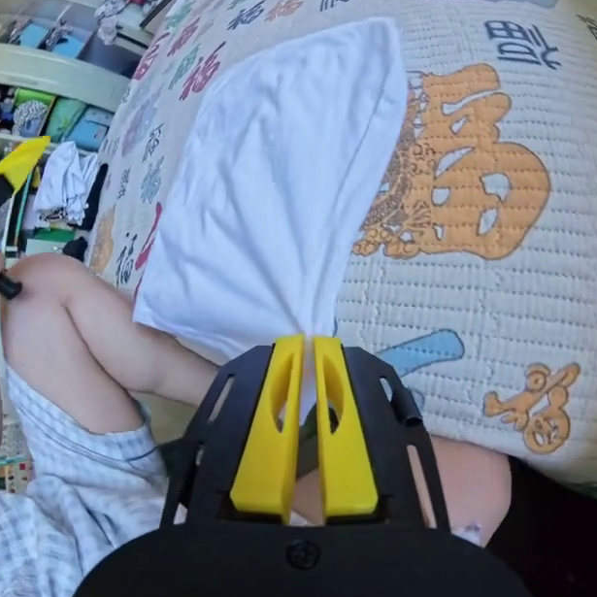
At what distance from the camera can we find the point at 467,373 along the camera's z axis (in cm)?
13.6

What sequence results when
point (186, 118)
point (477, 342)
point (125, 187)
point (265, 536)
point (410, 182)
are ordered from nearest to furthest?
point (265, 536), point (477, 342), point (410, 182), point (186, 118), point (125, 187)

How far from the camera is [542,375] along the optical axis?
111mm

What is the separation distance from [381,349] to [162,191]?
0.391m

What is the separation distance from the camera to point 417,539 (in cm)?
3.7

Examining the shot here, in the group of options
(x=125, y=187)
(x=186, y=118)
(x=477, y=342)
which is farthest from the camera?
(x=125, y=187)

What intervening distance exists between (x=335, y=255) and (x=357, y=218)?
3.1cm

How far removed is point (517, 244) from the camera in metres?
0.128

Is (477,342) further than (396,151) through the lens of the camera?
No

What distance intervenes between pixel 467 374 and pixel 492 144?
5.91 inches

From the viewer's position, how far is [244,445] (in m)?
0.067

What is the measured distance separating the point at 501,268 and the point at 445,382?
7.6 cm

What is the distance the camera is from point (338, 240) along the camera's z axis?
0.192m

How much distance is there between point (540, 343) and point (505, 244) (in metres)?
0.060

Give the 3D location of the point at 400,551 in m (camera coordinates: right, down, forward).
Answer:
(0.020, 0.048, 0.035)

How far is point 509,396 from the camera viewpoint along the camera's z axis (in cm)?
12.0

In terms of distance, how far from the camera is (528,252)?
0.124m

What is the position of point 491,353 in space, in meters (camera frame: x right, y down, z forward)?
(0.110, 0.028, 0.129)

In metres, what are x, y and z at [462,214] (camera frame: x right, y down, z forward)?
(0.100, -0.056, 0.149)

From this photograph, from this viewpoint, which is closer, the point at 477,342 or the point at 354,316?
the point at 477,342

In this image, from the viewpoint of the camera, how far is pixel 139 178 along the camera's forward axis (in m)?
0.452

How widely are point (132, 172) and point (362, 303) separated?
55.9 cm
